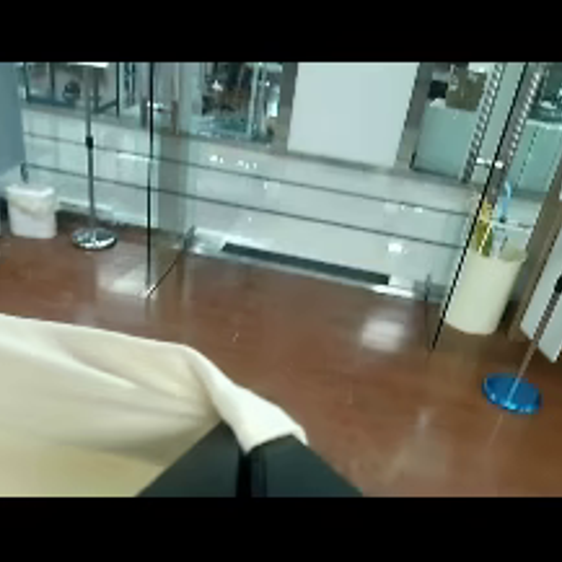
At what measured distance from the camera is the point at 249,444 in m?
0.169

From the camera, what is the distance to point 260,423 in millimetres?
175

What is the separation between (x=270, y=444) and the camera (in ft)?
0.531

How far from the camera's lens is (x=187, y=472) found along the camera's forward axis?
0.454 feet

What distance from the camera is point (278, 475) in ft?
0.466
